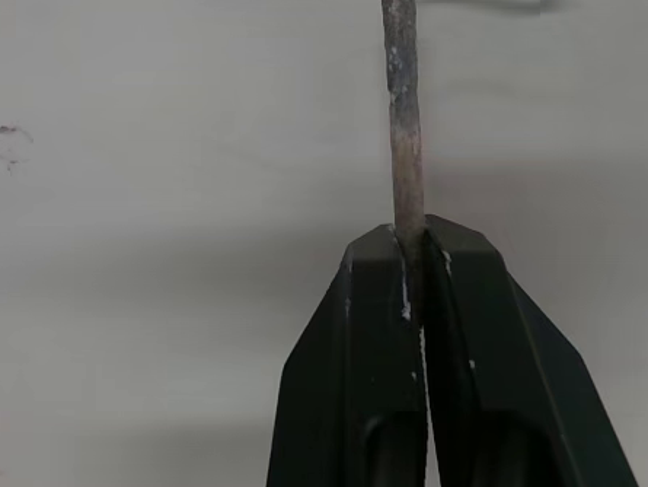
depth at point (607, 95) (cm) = 11
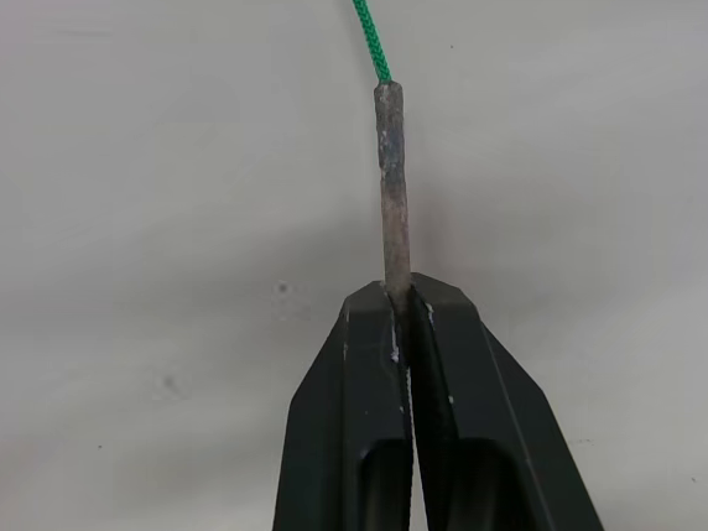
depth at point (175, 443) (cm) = 10
